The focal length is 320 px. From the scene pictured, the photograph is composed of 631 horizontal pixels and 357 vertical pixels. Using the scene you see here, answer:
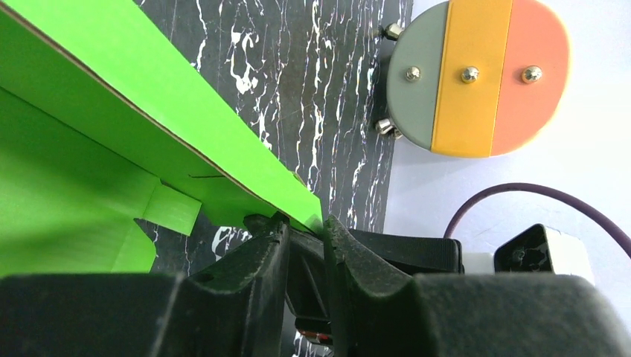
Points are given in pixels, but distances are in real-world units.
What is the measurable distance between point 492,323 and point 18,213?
0.149 m

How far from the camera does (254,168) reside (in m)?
0.113

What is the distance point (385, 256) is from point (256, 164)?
0.353 feet

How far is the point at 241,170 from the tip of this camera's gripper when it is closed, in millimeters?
53

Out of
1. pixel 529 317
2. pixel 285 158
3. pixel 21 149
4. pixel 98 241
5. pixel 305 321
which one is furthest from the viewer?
pixel 285 158

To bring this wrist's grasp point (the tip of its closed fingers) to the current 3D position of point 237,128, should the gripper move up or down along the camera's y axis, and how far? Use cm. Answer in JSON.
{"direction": "up", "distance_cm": 3.5}

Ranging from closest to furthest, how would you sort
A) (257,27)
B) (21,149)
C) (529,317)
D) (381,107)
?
1. (529,317)
2. (21,149)
3. (257,27)
4. (381,107)

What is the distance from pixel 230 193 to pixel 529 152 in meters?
0.662

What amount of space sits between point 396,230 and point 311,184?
1.412ft

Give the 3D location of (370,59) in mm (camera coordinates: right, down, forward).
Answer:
(90, -180, 474)

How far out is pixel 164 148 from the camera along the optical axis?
0.107 m

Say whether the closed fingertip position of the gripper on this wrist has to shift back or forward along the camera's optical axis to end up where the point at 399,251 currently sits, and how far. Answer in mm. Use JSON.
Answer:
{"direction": "forward", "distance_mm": 40}

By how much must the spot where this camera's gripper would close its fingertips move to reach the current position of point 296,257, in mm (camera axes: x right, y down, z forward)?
(-5, 26, 35)

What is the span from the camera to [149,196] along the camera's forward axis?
0.161 meters

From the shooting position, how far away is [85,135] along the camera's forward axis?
12.4 cm

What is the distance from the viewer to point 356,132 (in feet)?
1.504

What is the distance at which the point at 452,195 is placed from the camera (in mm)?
674

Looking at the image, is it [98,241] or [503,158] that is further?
[503,158]

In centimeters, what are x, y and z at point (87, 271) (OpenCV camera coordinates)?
(-9.5, 3.8, 13.6)

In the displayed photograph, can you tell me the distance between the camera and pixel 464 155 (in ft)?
1.506

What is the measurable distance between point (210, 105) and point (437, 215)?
0.670 m

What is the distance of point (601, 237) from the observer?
567 mm

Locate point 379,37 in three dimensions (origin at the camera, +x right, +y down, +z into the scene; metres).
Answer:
(0.109, -0.226, 0.502)

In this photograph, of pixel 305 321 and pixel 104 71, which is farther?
pixel 305 321

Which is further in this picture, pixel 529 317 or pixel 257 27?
pixel 257 27

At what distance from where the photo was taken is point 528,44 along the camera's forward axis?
1.384ft

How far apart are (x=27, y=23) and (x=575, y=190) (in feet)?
2.484
